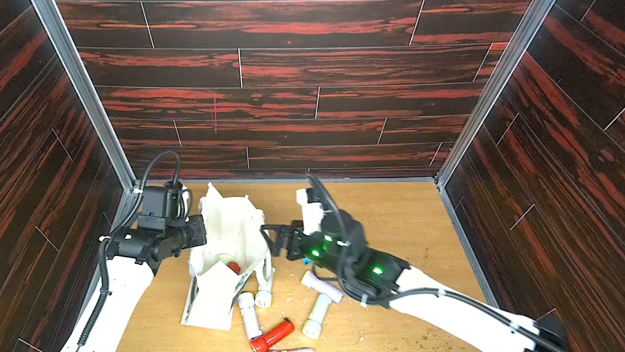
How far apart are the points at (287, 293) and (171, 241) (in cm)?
47.4
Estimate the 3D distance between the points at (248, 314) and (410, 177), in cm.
80.9
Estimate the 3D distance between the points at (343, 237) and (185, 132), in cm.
75.0
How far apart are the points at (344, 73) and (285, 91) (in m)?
0.17
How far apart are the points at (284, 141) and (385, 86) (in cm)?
34.9
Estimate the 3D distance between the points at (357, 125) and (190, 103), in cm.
52.7
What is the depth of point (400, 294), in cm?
50.4
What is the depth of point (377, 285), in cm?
51.8
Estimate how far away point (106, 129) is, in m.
1.04
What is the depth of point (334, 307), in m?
0.91
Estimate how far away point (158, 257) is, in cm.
52.0
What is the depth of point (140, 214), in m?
0.57
